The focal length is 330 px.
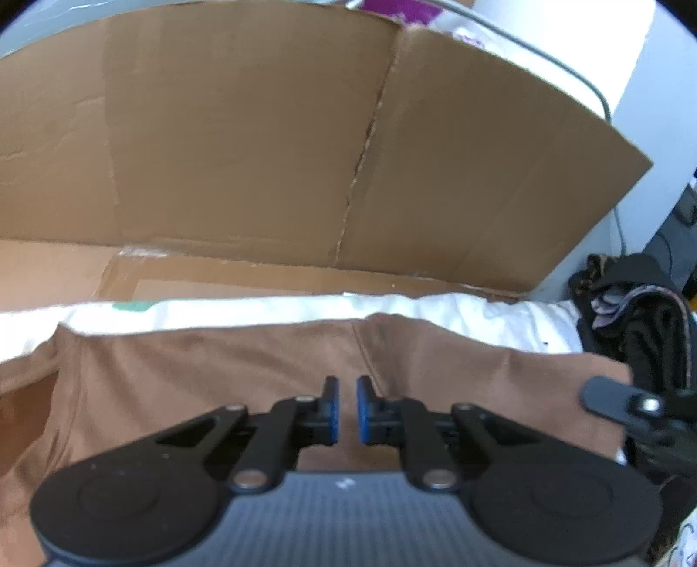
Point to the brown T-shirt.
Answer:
(244, 371)

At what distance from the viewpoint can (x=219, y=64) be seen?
0.176 metres

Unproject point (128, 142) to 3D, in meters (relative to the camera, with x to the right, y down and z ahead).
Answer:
(-0.200, -0.149, 0.209)

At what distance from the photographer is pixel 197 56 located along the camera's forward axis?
167 mm

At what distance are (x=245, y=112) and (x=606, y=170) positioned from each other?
0.343m

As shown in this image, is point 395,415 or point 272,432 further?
point 395,415

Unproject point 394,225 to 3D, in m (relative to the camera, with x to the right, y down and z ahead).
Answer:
(0.041, -0.080, 0.303)

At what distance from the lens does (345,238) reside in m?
0.309

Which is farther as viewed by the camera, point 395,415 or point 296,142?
point 296,142

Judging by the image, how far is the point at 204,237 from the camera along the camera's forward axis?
286 mm

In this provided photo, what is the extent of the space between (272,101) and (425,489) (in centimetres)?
25.7

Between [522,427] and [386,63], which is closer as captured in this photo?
[522,427]

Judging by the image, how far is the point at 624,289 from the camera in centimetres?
21.9

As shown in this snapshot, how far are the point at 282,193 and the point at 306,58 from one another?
12.3cm

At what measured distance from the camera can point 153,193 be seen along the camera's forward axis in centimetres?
25.1

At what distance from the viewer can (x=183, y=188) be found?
253 mm

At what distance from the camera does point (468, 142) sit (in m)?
0.230

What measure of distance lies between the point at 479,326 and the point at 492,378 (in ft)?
0.167
